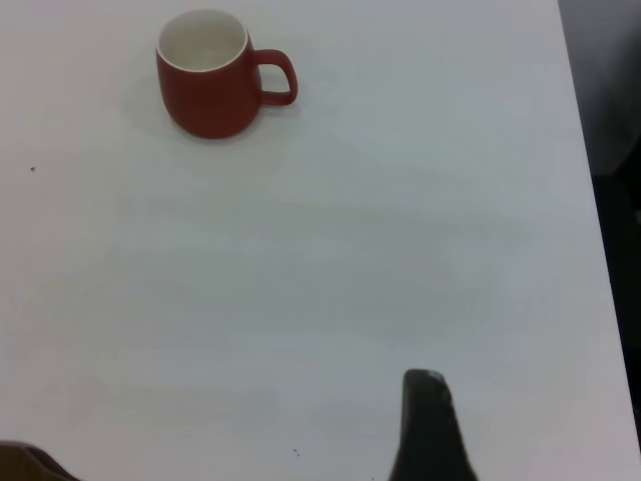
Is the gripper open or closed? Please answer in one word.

Open

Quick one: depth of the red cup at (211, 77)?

19.9 inches

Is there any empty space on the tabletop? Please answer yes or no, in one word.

Yes

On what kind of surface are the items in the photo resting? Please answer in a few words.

A smooth, whitish tabletop

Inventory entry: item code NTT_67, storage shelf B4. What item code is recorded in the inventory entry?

The item code recorded in the entry is NTT_67.

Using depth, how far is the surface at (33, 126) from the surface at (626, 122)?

35.7 inches

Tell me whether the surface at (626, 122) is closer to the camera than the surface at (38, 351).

No

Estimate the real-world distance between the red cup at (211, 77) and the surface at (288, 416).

11.0 inches

